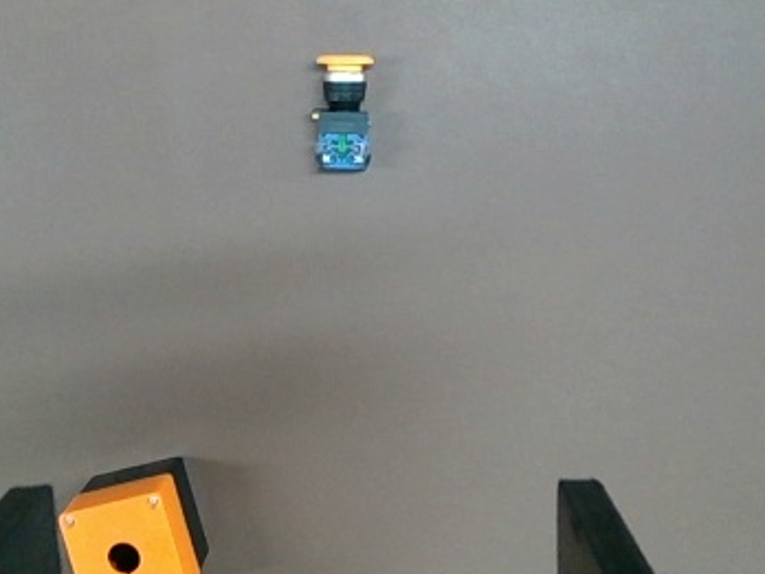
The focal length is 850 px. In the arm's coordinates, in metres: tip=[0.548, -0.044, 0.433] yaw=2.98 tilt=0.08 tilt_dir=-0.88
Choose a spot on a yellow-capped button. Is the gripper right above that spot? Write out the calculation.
Yellow-capped button: pixel (346, 119)
Going straight down, the gripper lands at: (380, 232)
Gap right in the image ≈ -0.021 m
Gap up in the image ≈ 0.080 m
Image right, in the arm's axes = (cos(yaw), sin(yaw)) = (cos(2.98), sin(2.98)) = (-0.987, 0.161)
Image up, in the arm's axes = (-sin(yaw), cos(yaw)) = (-0.161, -0.987)
Move = gap right * image right + gap up * image up = -0.021 * (-0.987, 0.161) + 0.080 * (-0.161, -0.987) = (0.008, -0.082) m
New position = tip + move = (0.548, -0.044) + (0.008, -0.082) = (0.556, -0.126) m
Distance to move = sqrt(0.008^2 + (-0.082)^2) = 0.082 m
Lined up (within 0.02 m)? 0.082 >= 0.02, so no
